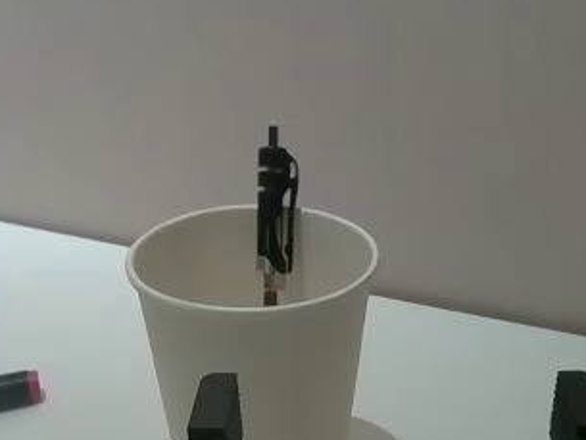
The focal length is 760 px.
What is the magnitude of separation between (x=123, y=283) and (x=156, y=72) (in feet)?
0.45

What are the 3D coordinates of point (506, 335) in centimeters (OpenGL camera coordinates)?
(12.4, -6.7, -42.9)

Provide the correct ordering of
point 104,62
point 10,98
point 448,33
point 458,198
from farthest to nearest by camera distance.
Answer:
point 10,98, point 104,62, point 458,198, point 448,33

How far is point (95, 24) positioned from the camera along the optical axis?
497mm

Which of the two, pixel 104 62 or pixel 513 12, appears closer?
pixel 513 12

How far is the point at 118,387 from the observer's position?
1.283 feet

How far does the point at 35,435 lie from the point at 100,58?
0.25 meters

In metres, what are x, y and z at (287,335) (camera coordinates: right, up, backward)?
(-0.001, -0.036, -0.238)

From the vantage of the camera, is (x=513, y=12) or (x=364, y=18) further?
(x=364, y=18)

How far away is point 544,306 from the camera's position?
17.19 inches

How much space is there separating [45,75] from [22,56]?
0.070ft

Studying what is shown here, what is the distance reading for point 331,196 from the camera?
47.0cm

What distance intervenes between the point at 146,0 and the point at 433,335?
26.8cm

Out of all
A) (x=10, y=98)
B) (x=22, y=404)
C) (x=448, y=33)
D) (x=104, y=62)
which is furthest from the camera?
(x=10, y=98)

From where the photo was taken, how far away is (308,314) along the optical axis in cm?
23.6

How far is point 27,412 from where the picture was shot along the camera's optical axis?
37.4 cm

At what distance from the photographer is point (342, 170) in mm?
459

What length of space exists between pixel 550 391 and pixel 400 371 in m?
0.08

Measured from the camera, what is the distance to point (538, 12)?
37.8 centimetres

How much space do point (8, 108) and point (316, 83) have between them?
24.2 centimetres

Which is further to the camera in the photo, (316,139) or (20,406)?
(316,139)

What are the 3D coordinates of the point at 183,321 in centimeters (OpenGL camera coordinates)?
(-3.4, -3.2, -24.2)

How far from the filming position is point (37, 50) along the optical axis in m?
0.53
